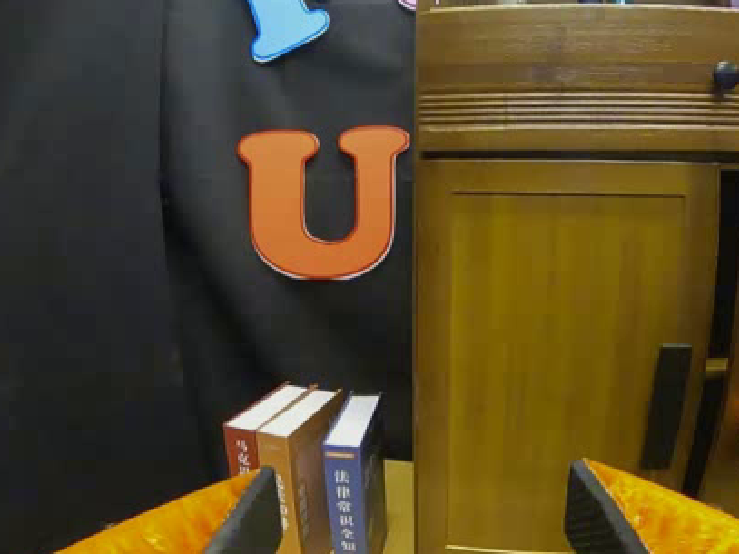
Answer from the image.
Which lies at the greater depth: pixel (x=360, y=382) or pixel (x=689, y=129)?
Answer: The more distant is pixel (x=360, y=382).
What's the distance from my viewpoint to pixel (x=240, y=148), in millimeters?
Answer: Estimated at 1005 millimeters.
Depth to pixel (x=95, y=129), please. Answer in millimeters.
Answer: It's 837 millimeters away.
depth of pixel (x=253, y=151)
Answer in millimeters.
Answer: I'd say 1000 millimeters.
Is it the case that pixel (x=333, y=260) is closer to the camera than pixel (x=13, y=278)?
Answer: no
